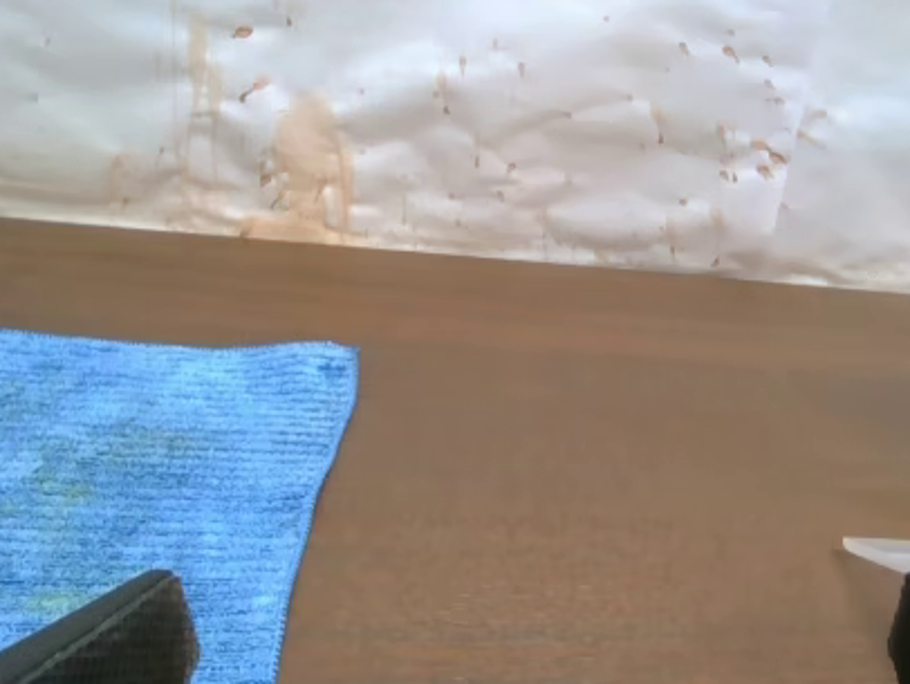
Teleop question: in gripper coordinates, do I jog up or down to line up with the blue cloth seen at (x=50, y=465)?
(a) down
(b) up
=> (a) down
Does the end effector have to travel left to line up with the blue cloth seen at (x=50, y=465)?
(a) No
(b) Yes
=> (b) Yes
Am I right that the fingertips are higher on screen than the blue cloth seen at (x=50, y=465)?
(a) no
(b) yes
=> (a) no
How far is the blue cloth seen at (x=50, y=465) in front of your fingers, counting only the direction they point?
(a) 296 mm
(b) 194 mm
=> (b) 194 mm
